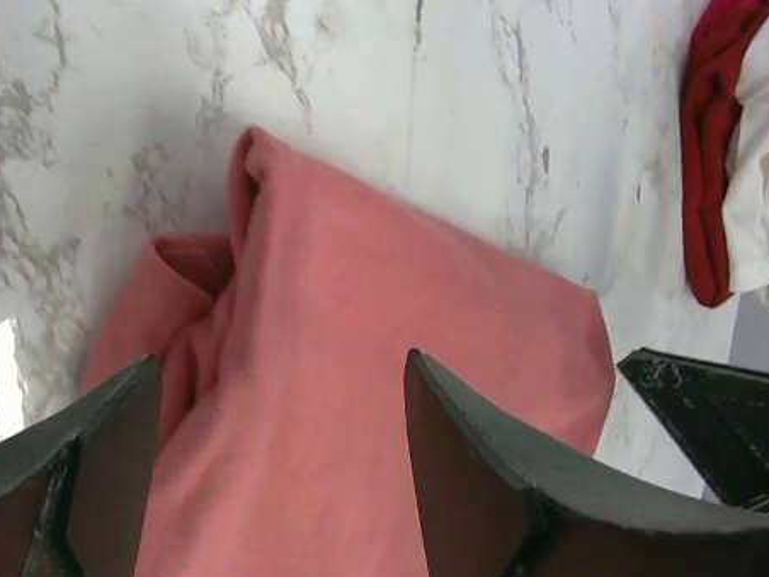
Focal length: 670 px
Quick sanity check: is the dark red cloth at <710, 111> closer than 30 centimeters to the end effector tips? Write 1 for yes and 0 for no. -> 0
